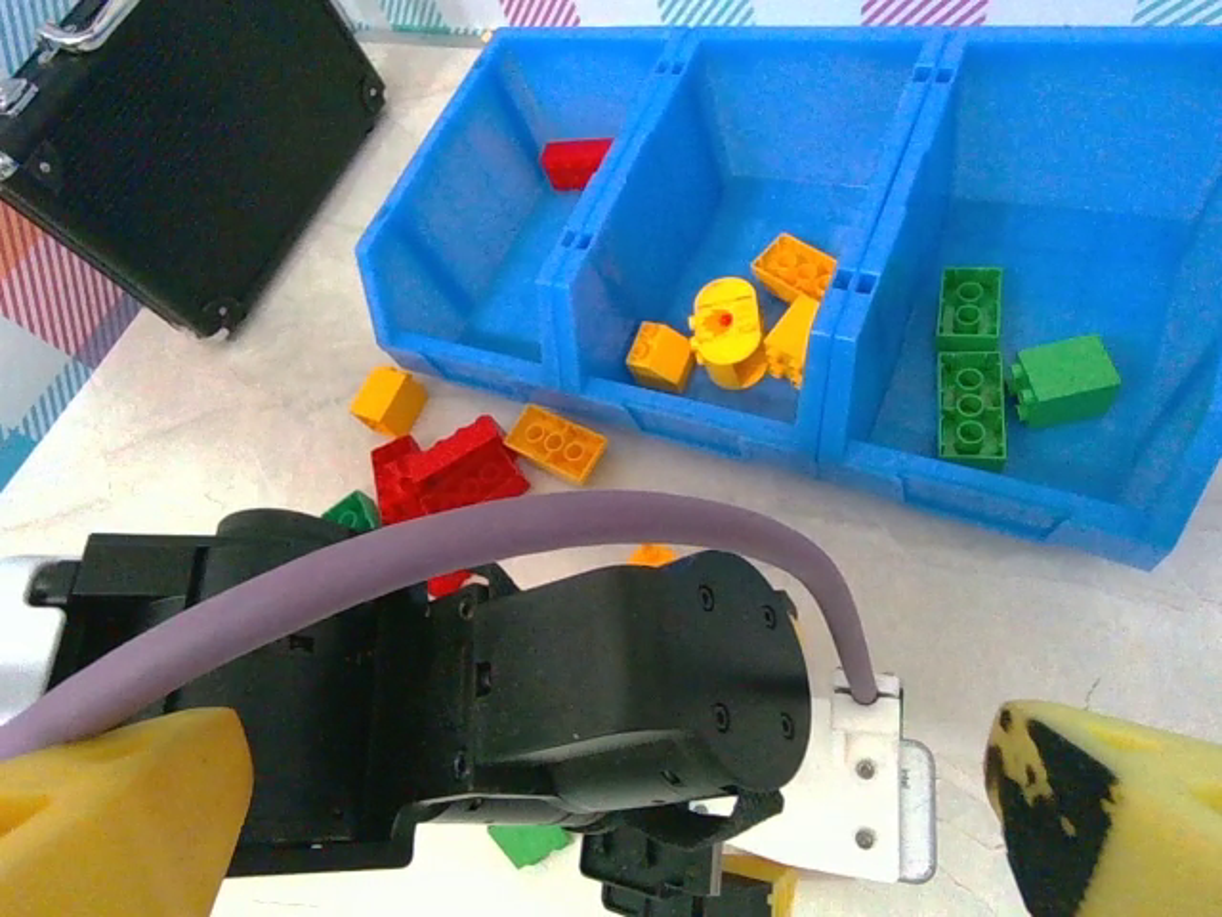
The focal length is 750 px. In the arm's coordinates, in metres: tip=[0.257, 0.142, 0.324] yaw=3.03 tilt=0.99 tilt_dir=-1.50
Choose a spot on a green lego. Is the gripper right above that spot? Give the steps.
Green lego: pixel (1066, 381)
Going straight down, the gripper lands at: (793, 838)
Error right in the image ~ 0.164 m
Error up in the image ~ 0.201 m
Image right, in the arm's axes = (cos(yaw), sin(yaw)) = (cos(3.03), sin(3.03)) = (-0.994, 0.111)
Image up, in the arm's axes = (-sin(yaw), cos(yaw)) = (-0.111, -0.994)
Move = error right * image right + error up * image up = 0.164 * (-0.994, 0.111) + 0.201 * (-0.111, -0.994) = (-0.185, -0.182) m
New position = tip + move = (0.257, 0.142) + (-0.185, -0.182) = (0.072, -0.040) m
Length of the move = sqrt((-0.185)**2 + (-0.182)**2) = 0.260 m
Lined up (within 0.02 m)? 0.260 >= 0.02, so no
